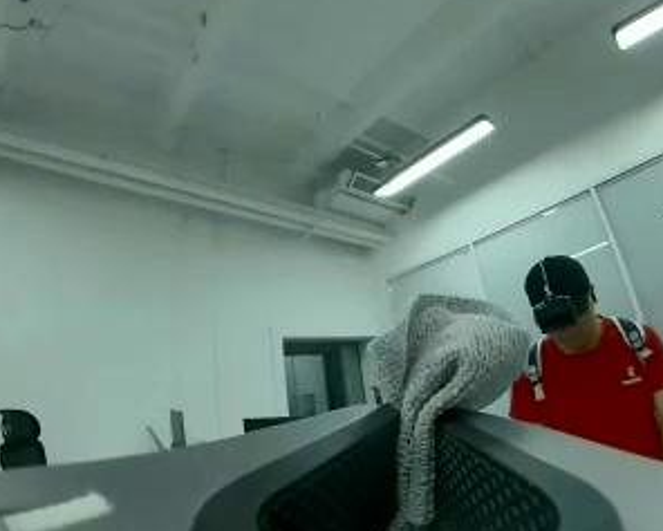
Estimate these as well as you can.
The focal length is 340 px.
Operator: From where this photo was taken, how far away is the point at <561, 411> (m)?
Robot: approximately 0.791 meters
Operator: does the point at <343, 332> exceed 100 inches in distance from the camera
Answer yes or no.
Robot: yes
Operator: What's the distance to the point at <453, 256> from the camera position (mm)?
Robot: approximately 3060 millimeters
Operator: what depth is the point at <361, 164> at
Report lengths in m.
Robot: approximately 3.618 meters
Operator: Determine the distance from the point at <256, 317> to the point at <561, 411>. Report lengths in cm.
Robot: approximately 265.4 centimeters
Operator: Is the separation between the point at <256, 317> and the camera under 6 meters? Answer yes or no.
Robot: yes
